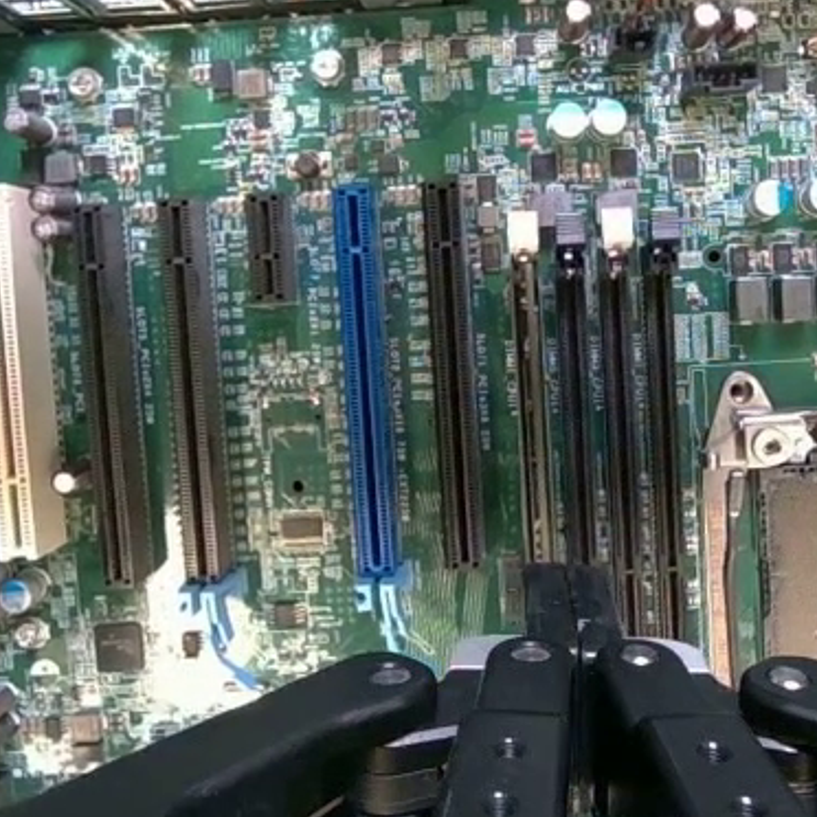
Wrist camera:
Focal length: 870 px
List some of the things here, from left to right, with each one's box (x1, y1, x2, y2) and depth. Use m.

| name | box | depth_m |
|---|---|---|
| white plastic connector | [507, 211, 540, 257] | 0.189 |
| white plastic connector | [600, 206, 635, 253] | 0.187 |

